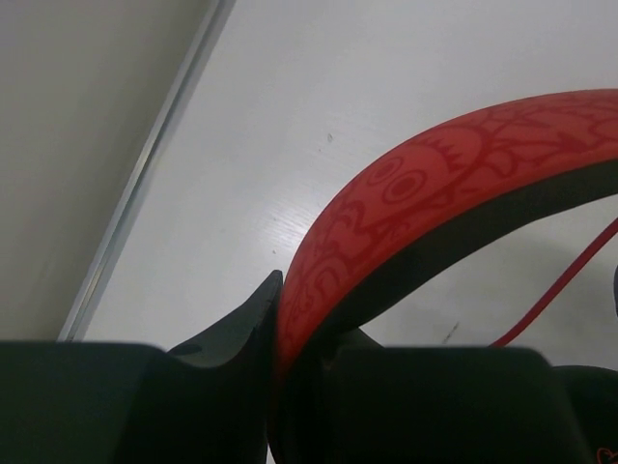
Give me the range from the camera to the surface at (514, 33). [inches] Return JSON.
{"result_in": 12.6}
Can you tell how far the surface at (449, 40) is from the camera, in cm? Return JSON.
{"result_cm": 33.2}
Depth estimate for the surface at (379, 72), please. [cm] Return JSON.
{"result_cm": 34.4}
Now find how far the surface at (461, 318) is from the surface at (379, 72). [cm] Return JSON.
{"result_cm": 22.7}
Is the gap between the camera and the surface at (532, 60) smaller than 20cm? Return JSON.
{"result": false}
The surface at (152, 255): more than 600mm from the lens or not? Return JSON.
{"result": false}
